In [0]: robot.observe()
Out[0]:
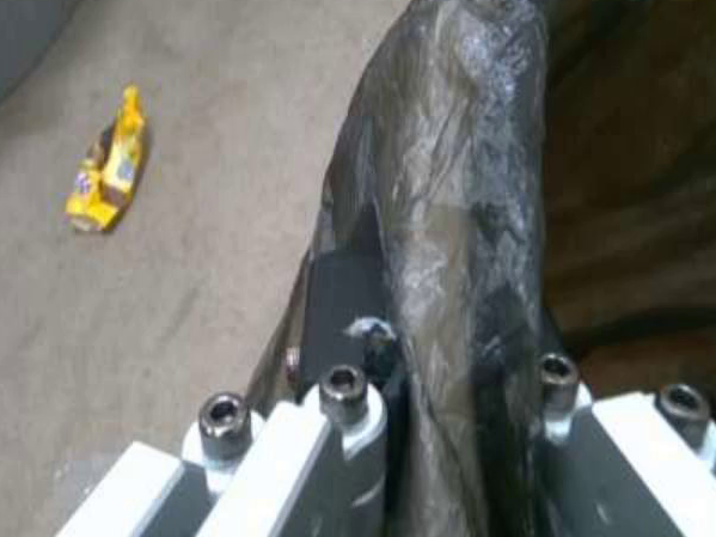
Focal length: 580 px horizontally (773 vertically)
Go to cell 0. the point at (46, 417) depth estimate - 541 mm
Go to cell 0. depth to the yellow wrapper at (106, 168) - 714 mm
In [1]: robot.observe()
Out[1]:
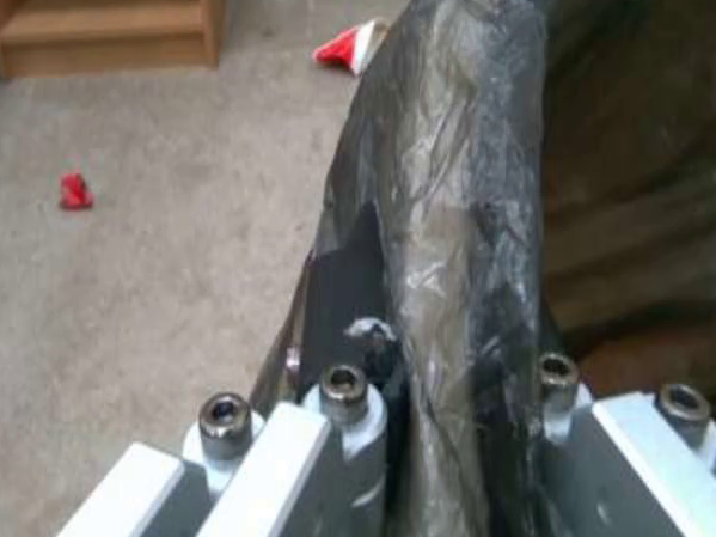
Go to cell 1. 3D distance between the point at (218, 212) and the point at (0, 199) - 316 mm
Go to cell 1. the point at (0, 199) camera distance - 812 mm
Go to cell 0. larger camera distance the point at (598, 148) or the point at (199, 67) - the point at (199, 67)
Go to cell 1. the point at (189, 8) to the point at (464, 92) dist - 1053 mm
